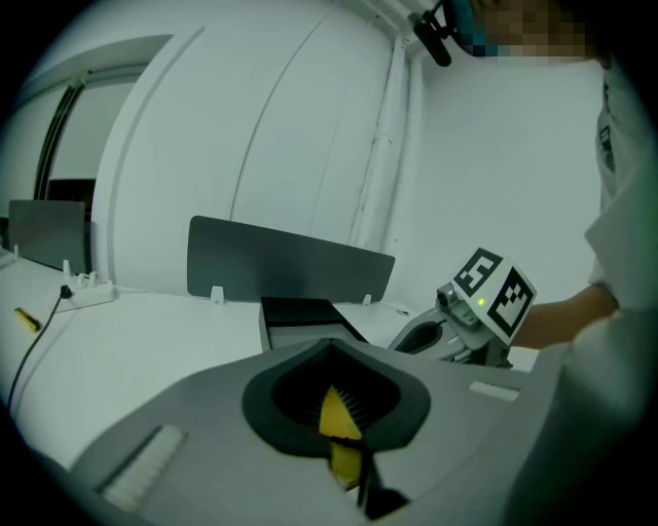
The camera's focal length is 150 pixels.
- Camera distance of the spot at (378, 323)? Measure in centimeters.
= 56.5
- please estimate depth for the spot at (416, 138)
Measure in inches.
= 26.8
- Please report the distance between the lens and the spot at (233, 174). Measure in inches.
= 17.1
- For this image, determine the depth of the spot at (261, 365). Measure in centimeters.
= 6.2
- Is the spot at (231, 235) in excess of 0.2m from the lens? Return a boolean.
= true
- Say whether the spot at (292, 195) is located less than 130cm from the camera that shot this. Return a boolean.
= true
